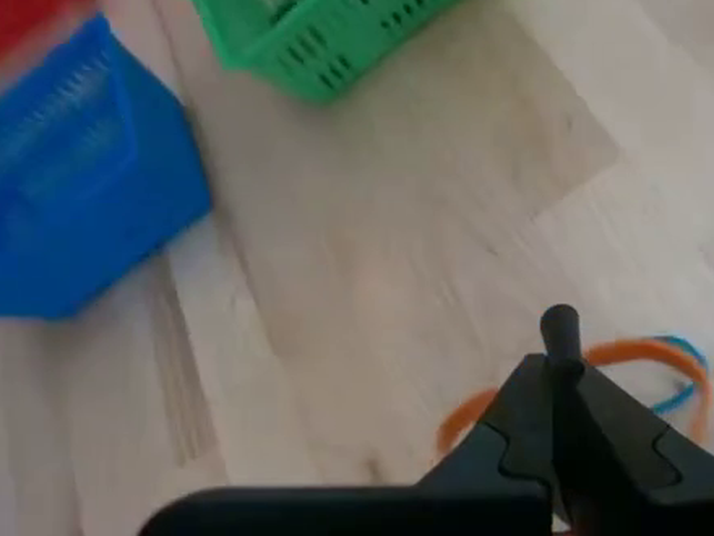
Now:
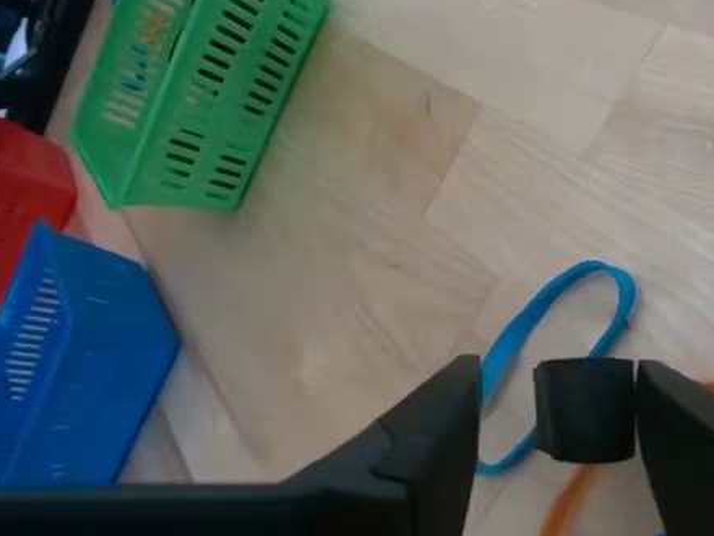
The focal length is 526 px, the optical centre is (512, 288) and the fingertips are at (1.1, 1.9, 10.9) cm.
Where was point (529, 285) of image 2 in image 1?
[615, 326]
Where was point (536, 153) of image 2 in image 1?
[658, 221]
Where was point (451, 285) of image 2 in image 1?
[542, 292]
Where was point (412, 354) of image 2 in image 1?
[482, 333]
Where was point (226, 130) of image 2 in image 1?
[356, 36]
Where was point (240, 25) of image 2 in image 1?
out of view
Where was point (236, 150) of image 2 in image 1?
[351, 54]
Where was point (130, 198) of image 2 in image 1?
[249, 67]
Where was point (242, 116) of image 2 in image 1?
[376, 27]
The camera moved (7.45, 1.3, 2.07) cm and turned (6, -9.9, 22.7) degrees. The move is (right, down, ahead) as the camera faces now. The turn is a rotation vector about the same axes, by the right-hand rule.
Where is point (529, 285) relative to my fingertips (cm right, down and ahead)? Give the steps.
In image 1: (615, 326)
Lens distortion: small
With the camera's turn undone = (615, 326) rotated by (-6, 9.9, -22.7) degrees = (731, 320)
Disparity in x = 731 − 529 = 202 px
Pixels from centre = 731 − 512 = 219 px
Depth = (focal length × move right − pixels from centre × move ahead) ÷ disparity = (526 × 7.45 − 219 × 2.07) ÷ 202 = (3918.7 − 453.33) ÷ 202 = 3465.37 ÷ 202 = 17.2 cm
Right of the camera = (x − centre x) × depth ÷ focal length = (529 − 512) × 17.2 ÷ 526 = 0.6 cm
Down from the camera = (y − centre y) × depth ÷ focal length = (285 − 288) × 17.2 ÷ 526 = -0.1 cm
Offset = (right, down, depth) − fingertips = (0.6, -0.1, 17.2) − (1.1, 1.9, 10.9) = (-0.5, -2.0, 6.3) cm
Between the fingers? no
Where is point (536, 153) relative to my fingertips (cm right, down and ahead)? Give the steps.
In image 1: (658, 221)
Lens distortion: small
With the camera's turn undone = (658, 221) rotated by (-6, 9.9, -22.7) degrees = (728, 201)
Disparity in x = 728 − 536 = 192 px
Pixels from centre = 728 − 512 = 216 px
Depth = (focal length × move right − pixels from centre × move ahead) ÷ disparity = (526 × 7.45 − 216 × 2.07) ÷ 192 = (3918.7 − 447.12) ÷ 192 = 3471.58 ÷ 192 = 18.1 cm
Right of the camera = (x − centre x) × depth ÷ focal length = (536 − 512) × 18.1 ÷ 526 = 0.8 cm
Down from the camera = (y − centre y) × depth ÷ focal length = (153 − 288) × 18.1 ÷ 526 = -4.6 cm
Offset = (right, down, depth) − fingertips = (0.8, -4.6, 18.1) − (1.1, 1.9, 10.9) = (-0.3, -6.5, 7.2) cm
Between the fingers? no
